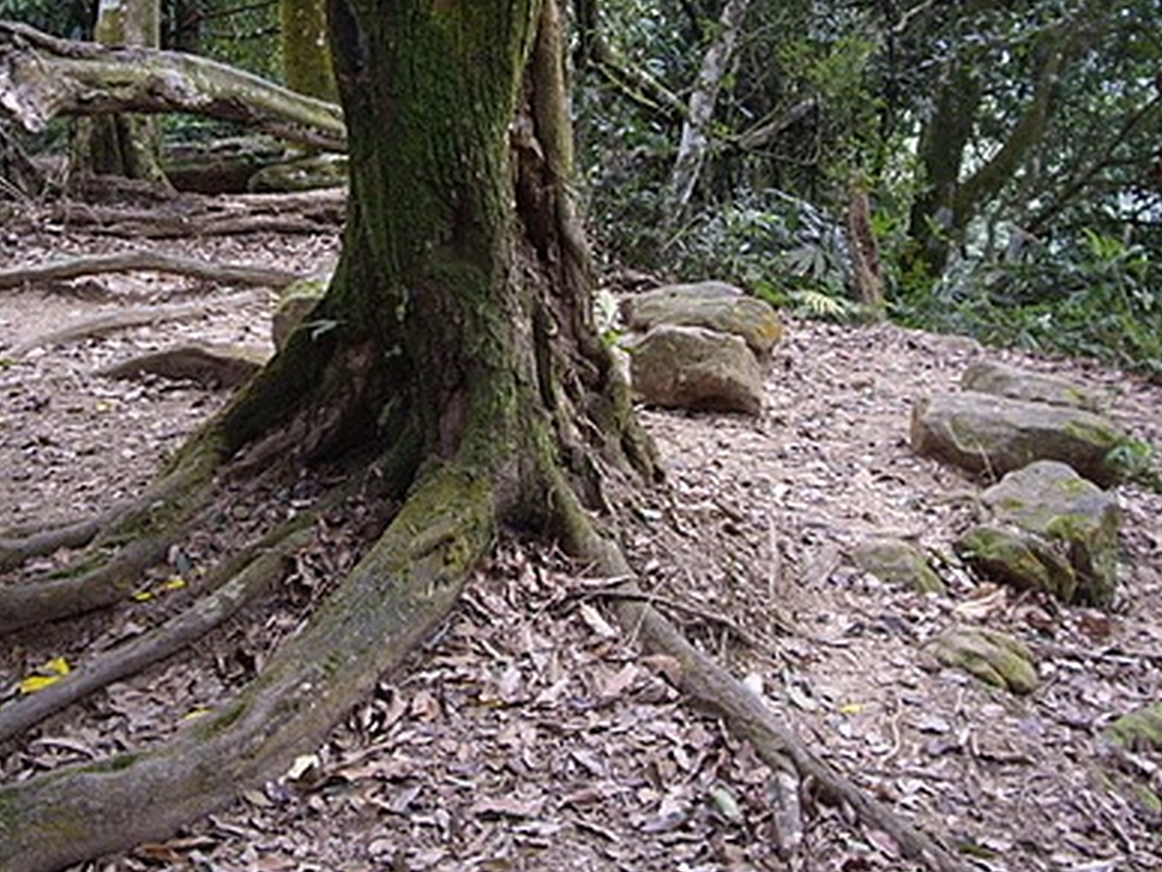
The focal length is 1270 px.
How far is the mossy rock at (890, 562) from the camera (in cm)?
427.7
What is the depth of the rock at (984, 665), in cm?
383.6
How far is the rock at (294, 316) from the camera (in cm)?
526.0
